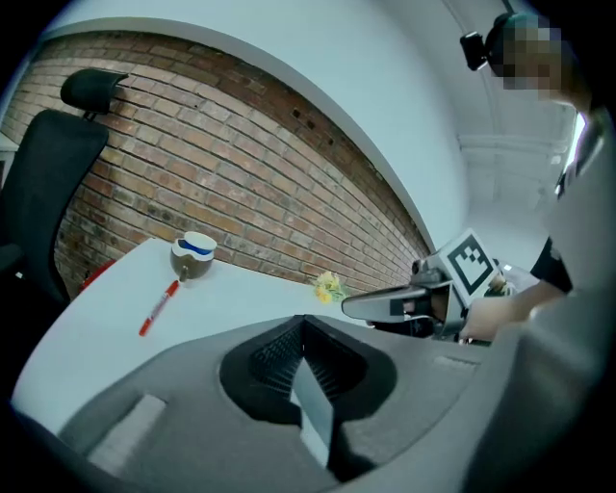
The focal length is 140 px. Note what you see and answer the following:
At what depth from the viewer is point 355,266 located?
0.890 metres

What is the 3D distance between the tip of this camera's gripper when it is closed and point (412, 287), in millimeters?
140

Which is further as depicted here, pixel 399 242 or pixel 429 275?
pixel 399 242

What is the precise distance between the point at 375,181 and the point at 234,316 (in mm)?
912

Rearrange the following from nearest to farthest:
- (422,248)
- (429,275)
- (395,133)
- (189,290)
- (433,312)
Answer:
(433,312) → (429,275) → (189,290) → (395,133) → (422,248)

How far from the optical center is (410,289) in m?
0.149

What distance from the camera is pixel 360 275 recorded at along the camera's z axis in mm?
948

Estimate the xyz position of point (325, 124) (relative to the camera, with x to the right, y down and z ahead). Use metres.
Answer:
(0.099, -0.536, 0.546)

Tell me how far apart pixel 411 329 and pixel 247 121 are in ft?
2.360

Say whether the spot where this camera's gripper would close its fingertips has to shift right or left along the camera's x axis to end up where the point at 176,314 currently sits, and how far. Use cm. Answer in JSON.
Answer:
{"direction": "left", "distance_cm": 21.4}

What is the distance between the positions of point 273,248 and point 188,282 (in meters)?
0.384

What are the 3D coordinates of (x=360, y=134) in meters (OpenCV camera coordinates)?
(0.240, -0.464, 0.511)

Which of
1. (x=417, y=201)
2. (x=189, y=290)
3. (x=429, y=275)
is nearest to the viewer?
(x=429, y=275)

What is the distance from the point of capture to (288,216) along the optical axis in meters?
0.606

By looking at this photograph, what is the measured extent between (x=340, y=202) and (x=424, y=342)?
0.707 meters

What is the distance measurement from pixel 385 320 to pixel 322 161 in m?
0.644

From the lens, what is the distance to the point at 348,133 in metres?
0.539

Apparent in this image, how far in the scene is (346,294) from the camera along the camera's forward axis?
60.4cm

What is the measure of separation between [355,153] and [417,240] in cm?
110.7

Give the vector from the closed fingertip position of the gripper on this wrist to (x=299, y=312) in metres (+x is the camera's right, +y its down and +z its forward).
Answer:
(-0.019, 0.139, 0.274)

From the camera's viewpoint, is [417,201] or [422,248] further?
[422,248]

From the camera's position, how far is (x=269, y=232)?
0.591 m

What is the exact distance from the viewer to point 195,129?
35.9 cm

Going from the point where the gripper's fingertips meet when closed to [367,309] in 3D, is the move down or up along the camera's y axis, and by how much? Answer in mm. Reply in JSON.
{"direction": "down", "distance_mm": 24}

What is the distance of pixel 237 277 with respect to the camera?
395 millimetres

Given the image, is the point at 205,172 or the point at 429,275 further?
the point at 205,172

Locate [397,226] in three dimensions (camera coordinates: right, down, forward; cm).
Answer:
(70.2, -12.7, 98.6)
